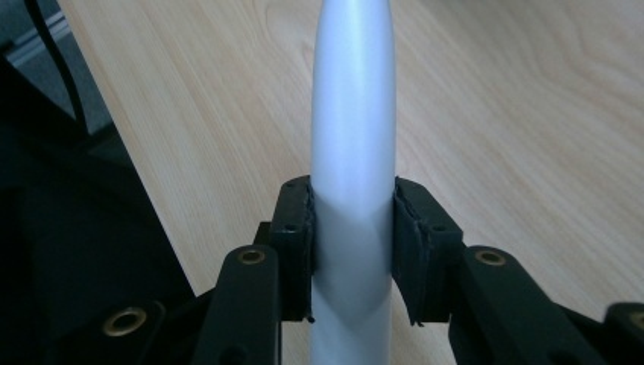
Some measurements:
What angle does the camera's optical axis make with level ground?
~74 deg.
